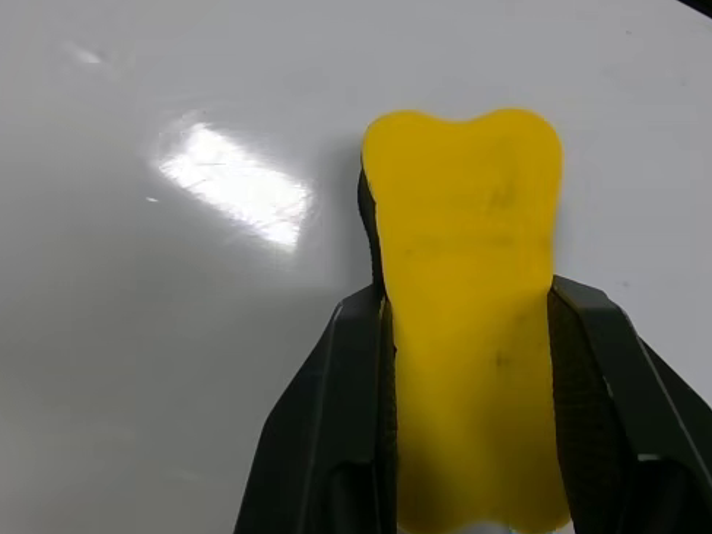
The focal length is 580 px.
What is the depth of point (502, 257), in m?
0.095
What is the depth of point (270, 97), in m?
0.118
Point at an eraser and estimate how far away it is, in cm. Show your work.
Location: (467, 339)
Opposite edges: (461, 121), (470, 524)
Span in the image = √((470 − 461)² + (524 − 121)²) = 403 px
Actual span ≈ 6.5 cm
Distance from the camera = focal length × actual span / span in the image = 580 × 6.5 / 403 = 9.4 cm
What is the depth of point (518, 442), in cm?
8.8
